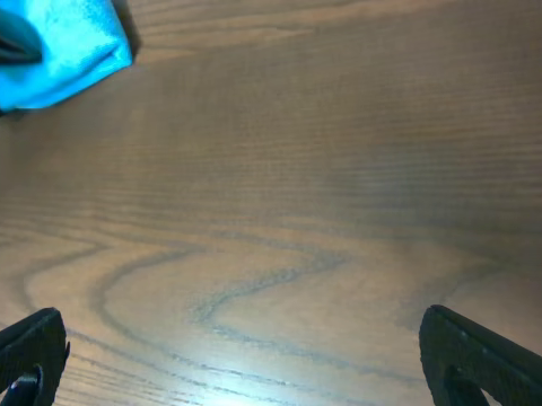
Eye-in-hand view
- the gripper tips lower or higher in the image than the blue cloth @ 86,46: lower
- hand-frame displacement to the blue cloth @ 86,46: left: 0.146 m / up: 0.061 m / forward: 0.304 m
